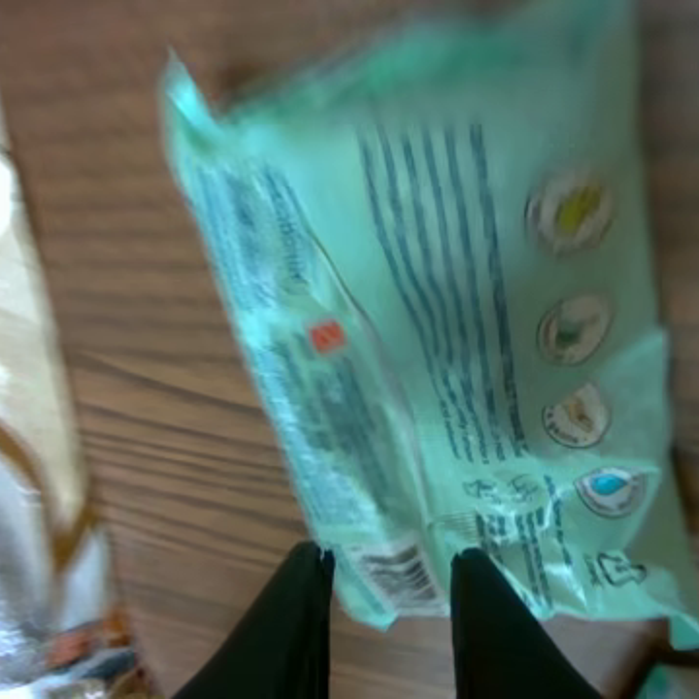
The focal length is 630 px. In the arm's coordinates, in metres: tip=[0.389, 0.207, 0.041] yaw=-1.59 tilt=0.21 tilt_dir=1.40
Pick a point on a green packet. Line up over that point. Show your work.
Green packet: pixel (410, 187)
Going straight down, the gripper lands at: (442, 464)
Gap right in the image ≈ -0.007 m
Gap up in the image ≈ 0.053 m
Image right, in the arm's axes = (cos(yaw), sin(yaw)) = (cos(-1.59), sin(-1.59)) = (-0.019, -1.000)
Image up, in the arm's axes = (-sin(yaw), cos(yaw)) = (1.000, -0.019)
Move = gap right × image right + gap up × image up = -0.007 × (-0.019, -1.000) + 0.053 × (1.000, -0.019) = (0.053, 0.006) m
Target = tip + move = (0.389, 0.207) + (0.053, 0.006) = (0.442, 0.213) m
Length of the move = √(0.053² + 0.006²) = 0.053 m
Lined up already (within 0.02 m)? 0.053 ≥ 0.02, so no
